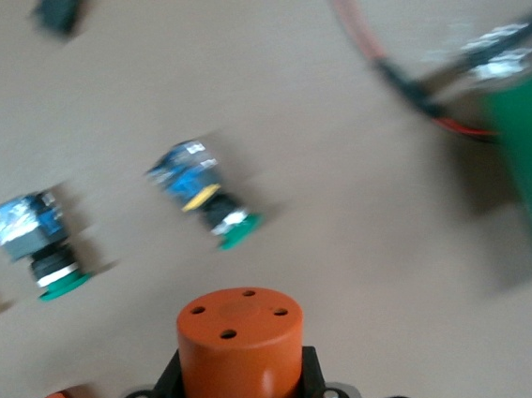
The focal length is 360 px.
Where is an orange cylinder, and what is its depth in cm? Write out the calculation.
Position in the image: (240, 334)
Endpoints: (181, 368), (300, 368)
Apparent size = 300 − 181 = 119 px
True size ≈ 4.1 cm
Distance = focal length × true size ÷ apparent size = 360 × 4.1 ÷ 119 = 12.4 cm
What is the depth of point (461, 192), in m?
0.275
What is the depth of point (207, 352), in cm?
11.2
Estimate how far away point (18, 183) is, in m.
0.281
